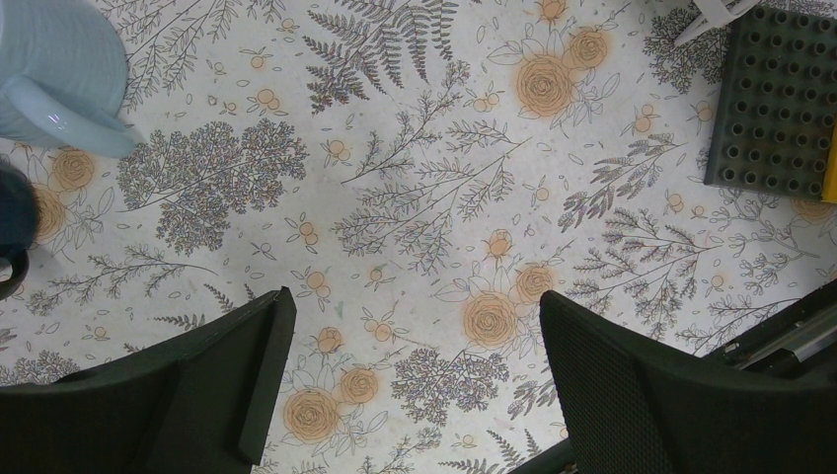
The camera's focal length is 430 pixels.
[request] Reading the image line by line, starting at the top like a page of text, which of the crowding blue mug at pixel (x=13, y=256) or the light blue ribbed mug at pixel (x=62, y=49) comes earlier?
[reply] The light blue ribbed mug.
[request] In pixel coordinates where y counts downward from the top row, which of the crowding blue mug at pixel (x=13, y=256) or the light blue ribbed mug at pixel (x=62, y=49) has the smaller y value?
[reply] The light blue ribbed mug.
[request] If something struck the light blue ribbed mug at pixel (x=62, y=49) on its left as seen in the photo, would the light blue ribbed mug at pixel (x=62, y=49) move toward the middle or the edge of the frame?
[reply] The middle.
